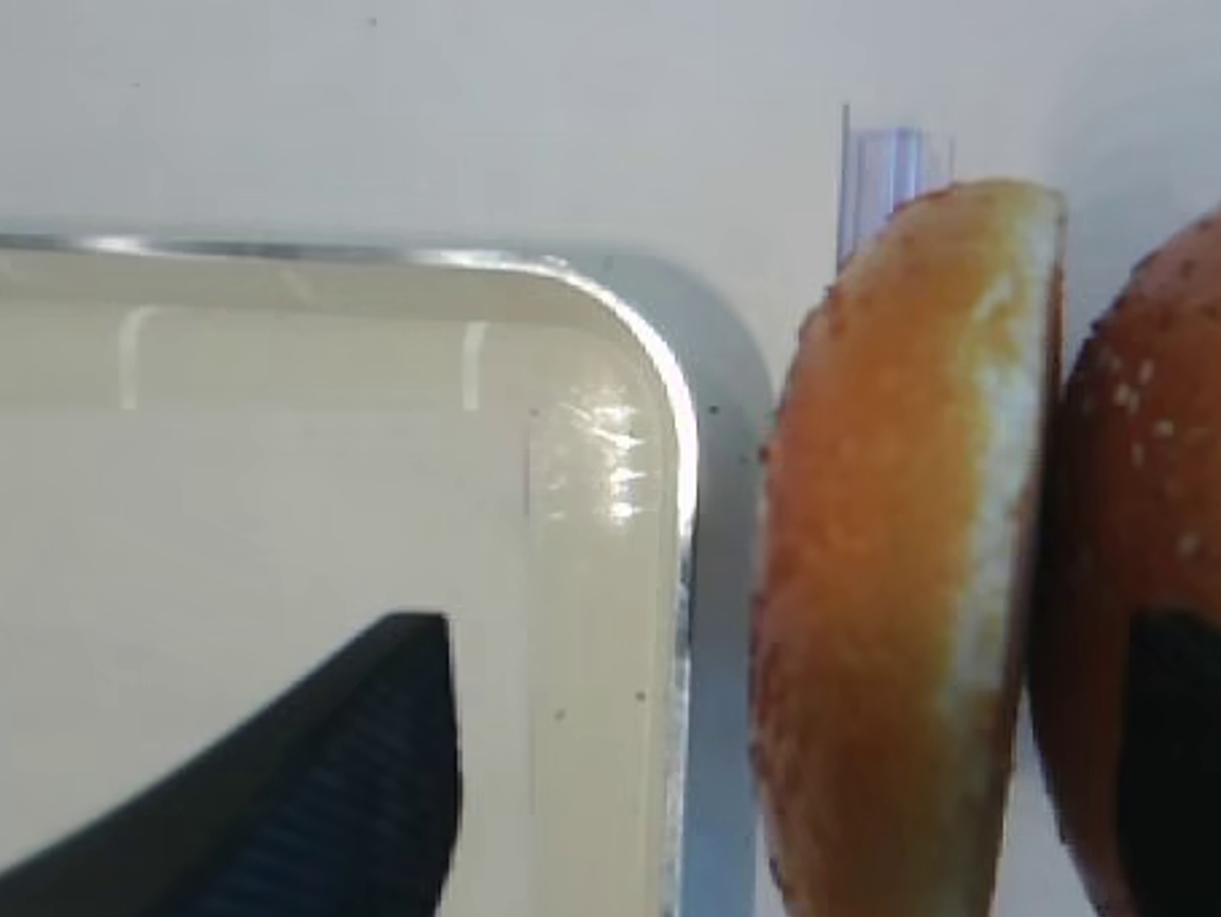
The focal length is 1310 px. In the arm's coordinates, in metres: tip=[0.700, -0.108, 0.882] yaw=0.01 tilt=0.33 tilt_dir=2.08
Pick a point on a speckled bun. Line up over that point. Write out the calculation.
Speckled bun: pixel (926, 369)
Spot straight below the gripper: (788, 698)
Error right in the picture ≈ 0.013 m
Error up in the picture ≈ 0.031 m
Picture right, in the arm's axes = (cos(yaw), sin(yaw)) = (cos(0.01), sin(0.01)) = (1.000, 0.010)
Picture up, in the arm's axes = (-sin(yaw), cos(yaw)) = (-0.010, 1.000)
Move = error right × picture right + error up × picture up = 0.013 × (1.000, 0.010) + 0.031 × (-0.010, 1.000) = (0.013, 0.031) m
New position = tip + move = (0.700, -0.108) + (0.013, 0.031) = (0.713, -0.077) m
Distance to move = √(0.013² + 0.031²) = 0.034 m
Lined up before moving (within 0.02 m)? 0.034 ≥ 0.02, so no
